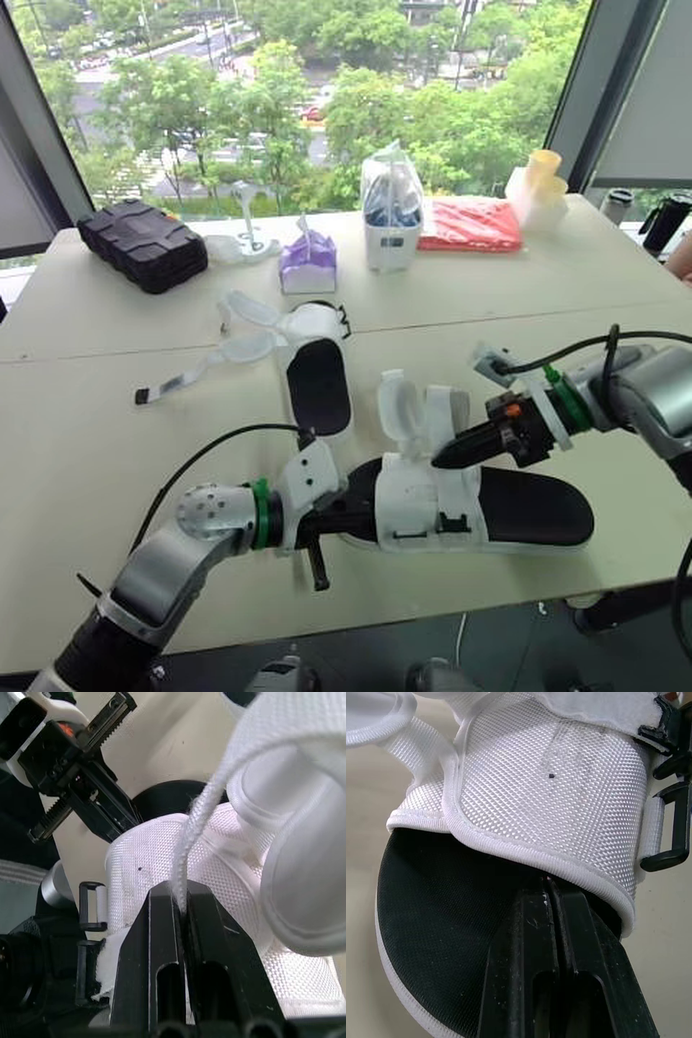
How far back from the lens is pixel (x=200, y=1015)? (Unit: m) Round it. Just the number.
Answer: 0.06
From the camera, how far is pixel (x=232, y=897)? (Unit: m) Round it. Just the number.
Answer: 0.11
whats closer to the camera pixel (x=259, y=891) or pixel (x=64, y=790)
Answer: pixel (x=259, y=891)
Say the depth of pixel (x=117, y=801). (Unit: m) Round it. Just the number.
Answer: 0.17
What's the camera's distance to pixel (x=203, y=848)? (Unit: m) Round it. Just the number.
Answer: 0.12
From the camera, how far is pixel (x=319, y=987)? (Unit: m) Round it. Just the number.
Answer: 0.10
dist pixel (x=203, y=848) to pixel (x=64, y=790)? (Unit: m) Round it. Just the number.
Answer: 0.11
